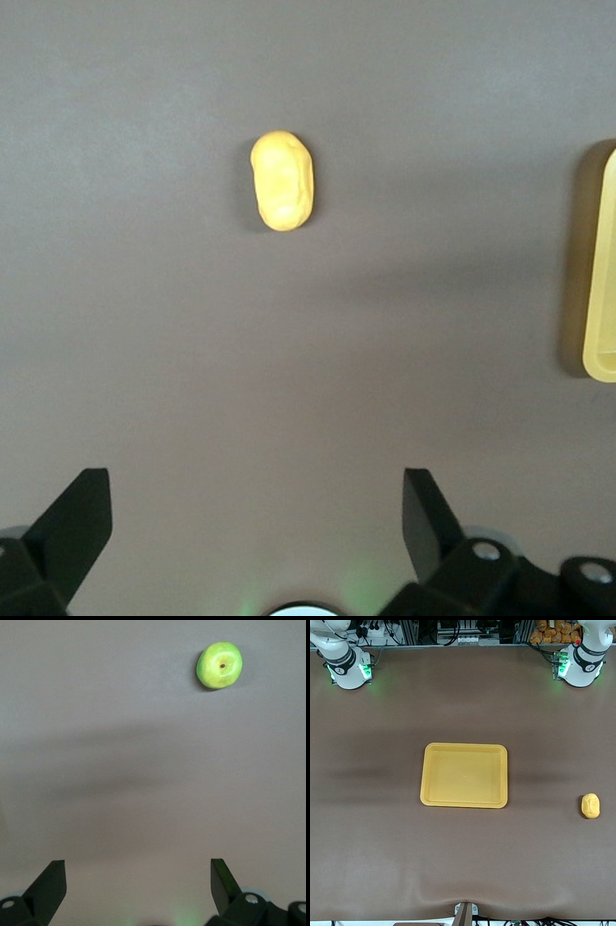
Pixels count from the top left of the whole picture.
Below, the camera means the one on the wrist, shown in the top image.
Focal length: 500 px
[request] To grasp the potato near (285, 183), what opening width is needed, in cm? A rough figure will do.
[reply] 5 cm.
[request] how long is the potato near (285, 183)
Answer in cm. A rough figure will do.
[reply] 9 cm.
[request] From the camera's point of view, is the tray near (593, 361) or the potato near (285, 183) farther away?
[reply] The tray.
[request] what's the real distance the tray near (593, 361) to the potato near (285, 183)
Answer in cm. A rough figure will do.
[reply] 39 cm.
